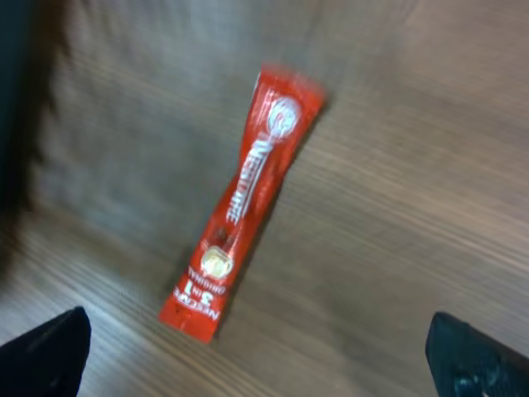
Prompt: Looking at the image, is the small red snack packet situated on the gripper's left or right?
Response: right

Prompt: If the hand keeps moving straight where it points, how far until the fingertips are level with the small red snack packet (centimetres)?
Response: about 10.3 cm

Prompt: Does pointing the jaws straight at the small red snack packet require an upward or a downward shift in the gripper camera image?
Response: up

